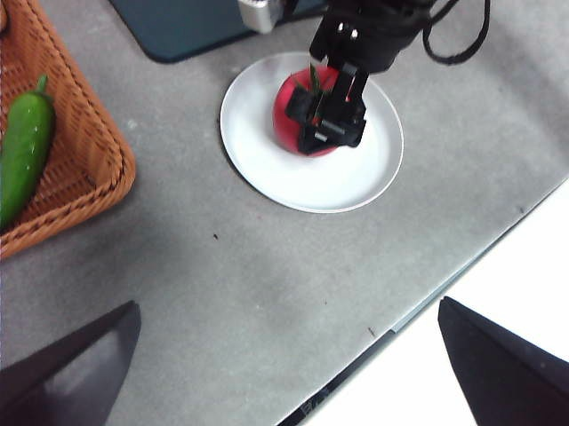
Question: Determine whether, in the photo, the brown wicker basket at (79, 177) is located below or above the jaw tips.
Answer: The brown wicker basket at (79, 177) appears above the jaw tips in the photo.

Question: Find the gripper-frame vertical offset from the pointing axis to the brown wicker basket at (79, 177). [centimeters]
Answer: It's 2.0 cm down.

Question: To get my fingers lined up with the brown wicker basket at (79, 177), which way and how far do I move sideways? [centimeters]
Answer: It comes to 18.0 cm to the left.

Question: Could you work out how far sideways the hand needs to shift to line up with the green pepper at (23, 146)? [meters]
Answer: Close to 0.209 m to the left.

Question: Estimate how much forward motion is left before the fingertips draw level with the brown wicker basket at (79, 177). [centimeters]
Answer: Looks like 22.8 cm.

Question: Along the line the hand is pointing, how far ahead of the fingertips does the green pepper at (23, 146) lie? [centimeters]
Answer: Something like 20.9 cm.

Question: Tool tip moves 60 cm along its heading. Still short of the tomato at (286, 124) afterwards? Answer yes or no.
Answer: No.

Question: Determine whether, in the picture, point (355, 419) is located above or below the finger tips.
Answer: In the picture, point (355, 419) is below the finger tips.

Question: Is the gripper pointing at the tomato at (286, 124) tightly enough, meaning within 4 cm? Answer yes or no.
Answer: Yes.

